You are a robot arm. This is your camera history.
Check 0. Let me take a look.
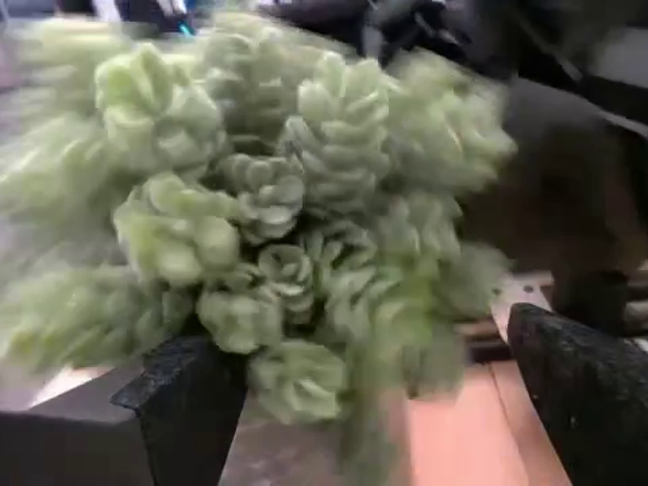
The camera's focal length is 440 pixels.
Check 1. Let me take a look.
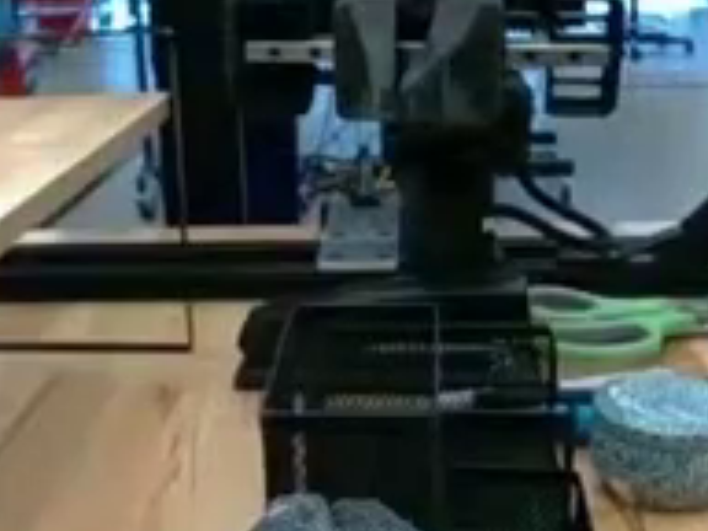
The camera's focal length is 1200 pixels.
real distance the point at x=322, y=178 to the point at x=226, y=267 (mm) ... 204
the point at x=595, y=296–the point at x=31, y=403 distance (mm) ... 368
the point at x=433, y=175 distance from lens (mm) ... 733
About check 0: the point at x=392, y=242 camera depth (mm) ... 94
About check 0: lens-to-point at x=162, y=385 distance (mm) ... 66
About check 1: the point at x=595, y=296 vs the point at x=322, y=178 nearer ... point at x=595, y=296
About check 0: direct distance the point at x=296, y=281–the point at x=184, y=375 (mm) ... 28
